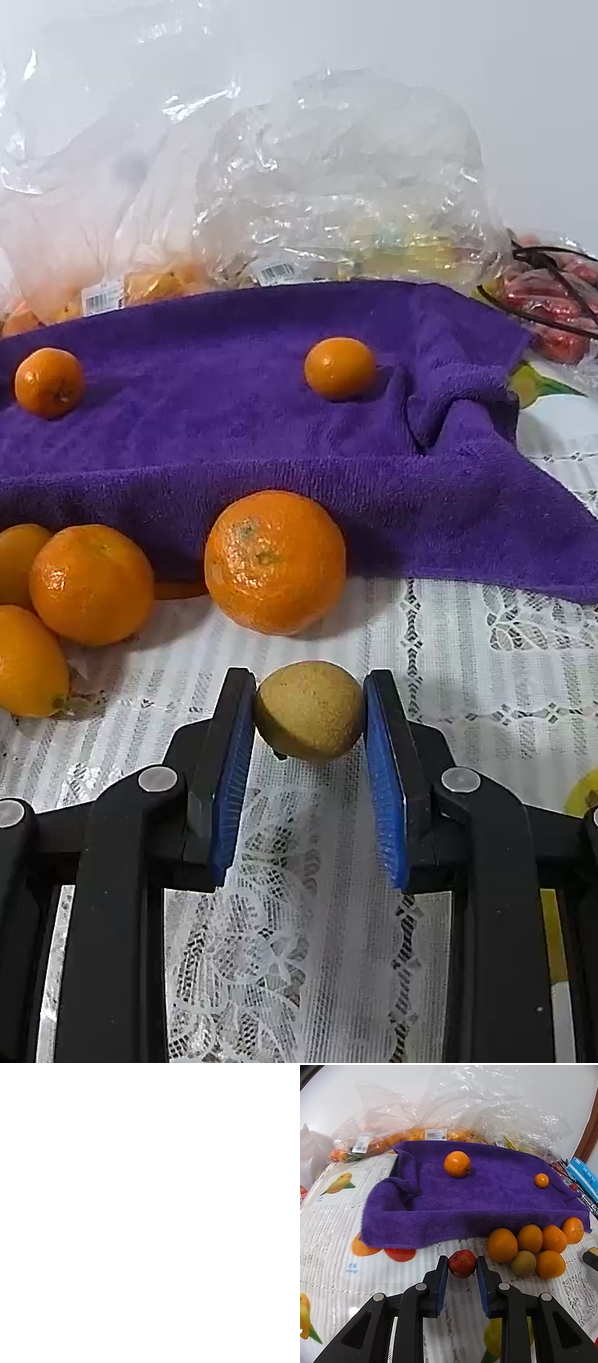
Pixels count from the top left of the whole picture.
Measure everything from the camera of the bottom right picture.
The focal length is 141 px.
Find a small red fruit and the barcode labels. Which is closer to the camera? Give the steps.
Small red fruit: pixel (462, 1263), depth ≈ 10.6 cm
Barcode labels: pixel (436, 1134), depth ≈ 29.3 cm
Depths: 10.6 < 29.3
Closer: small red fruit
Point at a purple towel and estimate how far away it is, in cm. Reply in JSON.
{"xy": [475, 1202], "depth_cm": 19.1}
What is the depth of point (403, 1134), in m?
0.278
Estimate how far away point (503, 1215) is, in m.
0.141
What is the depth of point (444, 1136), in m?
0.294
